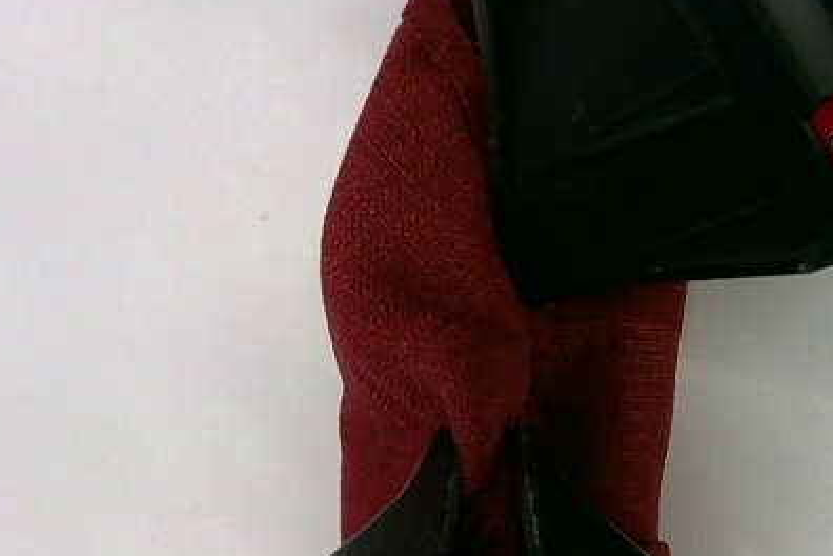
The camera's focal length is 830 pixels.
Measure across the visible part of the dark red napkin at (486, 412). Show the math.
True span ≈ 6.2 cm
Endpoints: (341, 412), (669, 412)
Apparent span = 669 - 341 = 328 px
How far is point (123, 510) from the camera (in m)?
0.25
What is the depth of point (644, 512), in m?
0.16
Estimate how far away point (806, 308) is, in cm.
16.5
